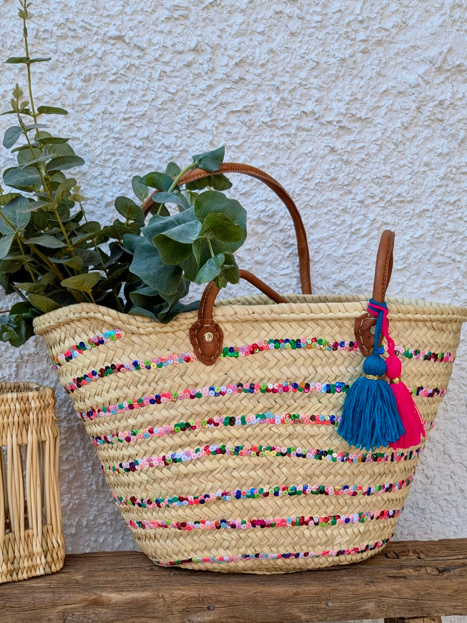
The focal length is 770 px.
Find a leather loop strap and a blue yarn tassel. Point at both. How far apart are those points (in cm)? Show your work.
Leather loop strap: pixel (279, 194), depth: about 101.3 cm
Blue yarn tassel: pixel (370, 405), depth: about 83.6 cm
Difference in the image plane: about 27.1 cm
Depth difference = 101.3 - 83.6 = 17.7 cm
Distance = sqrt(difference in the image plane^2 + depth difference^2) = sqrt(27.1^2 + 17.7^2) = 32.4 cm
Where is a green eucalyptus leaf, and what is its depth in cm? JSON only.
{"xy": [223, 208], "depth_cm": 79.3}
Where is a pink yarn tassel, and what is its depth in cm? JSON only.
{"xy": [401, 392], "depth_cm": 85.2}
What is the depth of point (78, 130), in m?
1.082
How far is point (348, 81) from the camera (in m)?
1.128
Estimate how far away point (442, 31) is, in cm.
112.9
